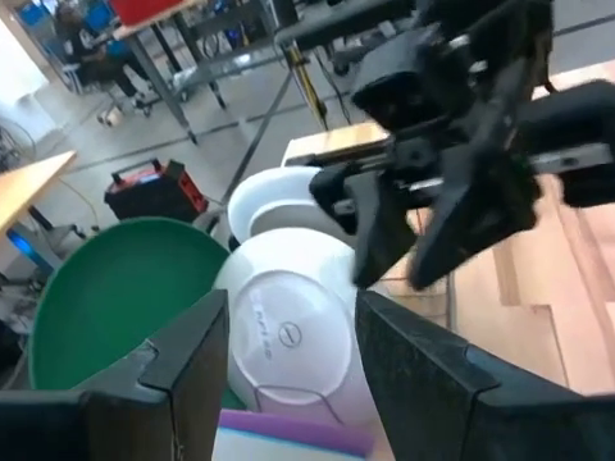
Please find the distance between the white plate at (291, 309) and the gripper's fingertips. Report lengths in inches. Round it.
11
